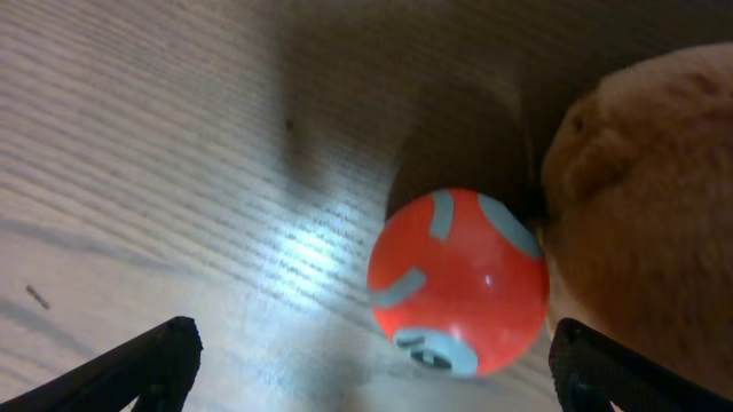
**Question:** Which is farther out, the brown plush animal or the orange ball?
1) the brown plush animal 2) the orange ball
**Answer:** 2

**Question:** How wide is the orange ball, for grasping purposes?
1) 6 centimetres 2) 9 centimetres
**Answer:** 1

